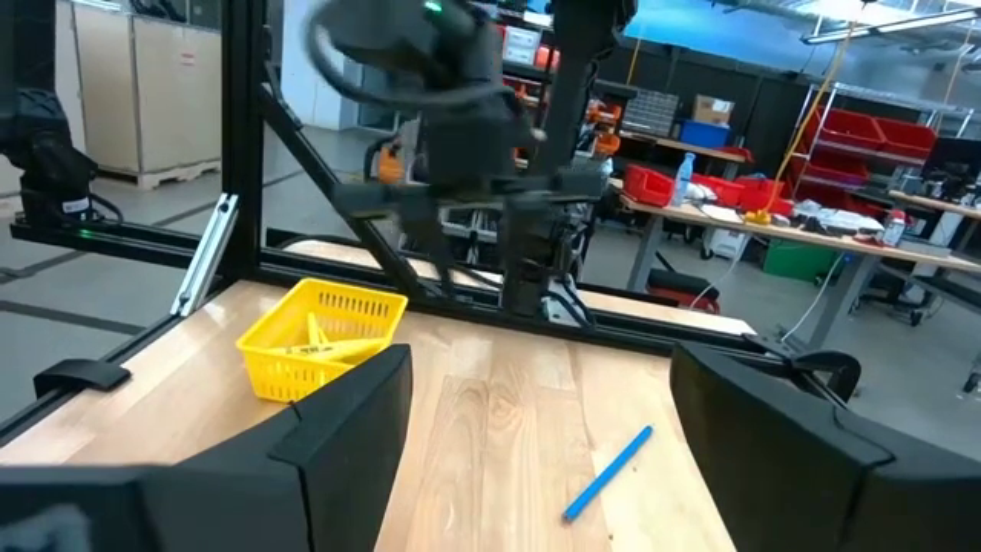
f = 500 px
Query: How do I get my jaws over to the blue stick located at 580,503? Need all three directions. Tell me briefly.
Result: Estimate: 5.5 centimetres right, 23.5 centimetres down and 19.3 centimetres forward.
